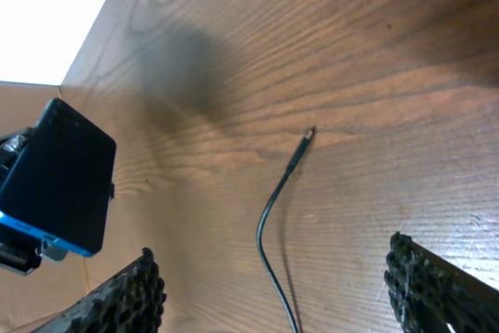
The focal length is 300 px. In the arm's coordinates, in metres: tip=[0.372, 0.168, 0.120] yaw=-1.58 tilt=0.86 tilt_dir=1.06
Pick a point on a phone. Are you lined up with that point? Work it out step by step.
Phone: at (50, 203)
Going straight down, the gripper lands at: (415, 214)
Error right in the picture ≈ -0.186 m
Error up in the picture ≈ 0.000 m
Picture right, in the arm's axes = (cos(yaw), sin(yaw)) = (cos(-1.58), sin(-1.58)) = (-0.009, -1.000)
Picture up, in the arm's axes = (-sin(yaw), cos(yaw)) = (1.000, -0.009)
Move = error right × picture right + error up × picture up = -0.186 × (-0.009, -1.000) + 0.000 × (1.000, -0.009) = (0.002, 0.186) m
New position = tip + move = (0.372, 0.168) + (0.002, 0.186) = (0.374, 0.354) m
Distance to move = √(0.002² + 0.186²) = 0.186 m
Lined up (within 0.02 m)? 0.186 ≥ 0.02, so no
